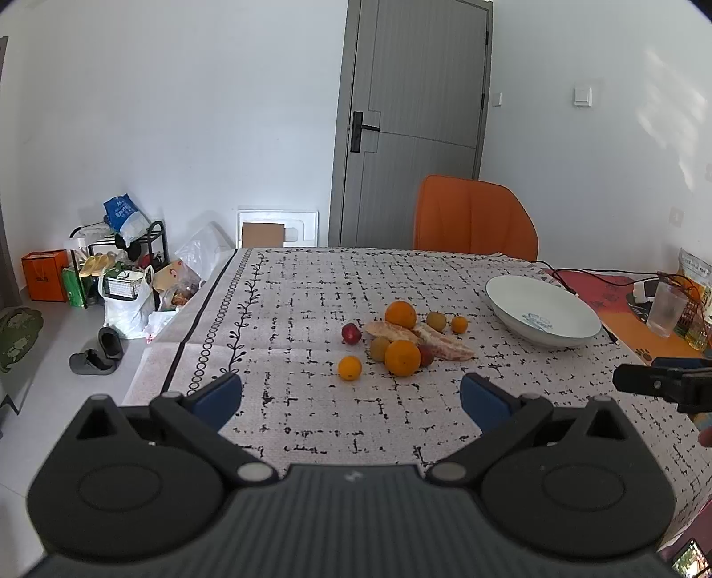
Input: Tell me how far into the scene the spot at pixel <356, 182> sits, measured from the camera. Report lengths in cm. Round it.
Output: Depth: 182 centimeters.
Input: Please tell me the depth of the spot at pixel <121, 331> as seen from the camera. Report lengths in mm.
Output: Maybe 1461 millimeters.
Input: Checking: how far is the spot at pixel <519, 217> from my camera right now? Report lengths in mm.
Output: Approximately 1004 millimeters.
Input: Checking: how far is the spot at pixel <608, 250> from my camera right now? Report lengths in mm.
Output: 939 millimeters, roughly.
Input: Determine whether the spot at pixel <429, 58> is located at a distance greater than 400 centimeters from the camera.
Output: no
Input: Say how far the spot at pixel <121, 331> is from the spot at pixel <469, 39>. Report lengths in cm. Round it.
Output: It comes to 264 centimeters.
